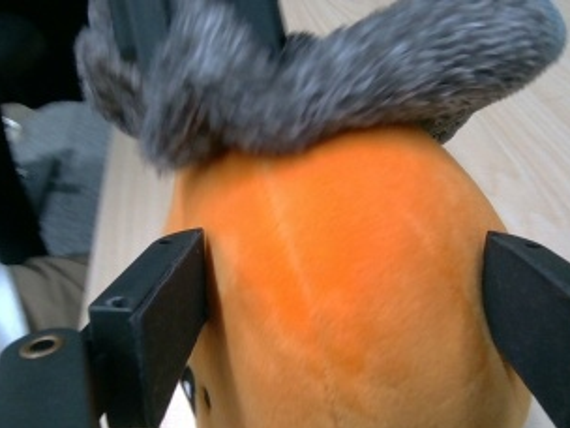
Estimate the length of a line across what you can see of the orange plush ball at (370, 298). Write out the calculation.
Actual span: about 6.0 cm
Edge pixels: (207, 324), (479, 282)
Apparent span = sqrt((479 - 207)^2 + (324 - 282)^2) = 275 px
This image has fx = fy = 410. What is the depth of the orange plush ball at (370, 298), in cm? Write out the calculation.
Distance = focal length * actual span / apparent span = 410 * 6.0 / 275 = 8.9 cm
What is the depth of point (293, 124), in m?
0.099
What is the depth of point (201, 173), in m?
0.118
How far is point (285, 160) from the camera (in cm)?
10.5
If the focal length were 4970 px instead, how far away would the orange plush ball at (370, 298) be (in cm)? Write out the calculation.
Distance = focal length * actual span / apparent span = 4970 * 6.0 / 275 = 108.4 cm
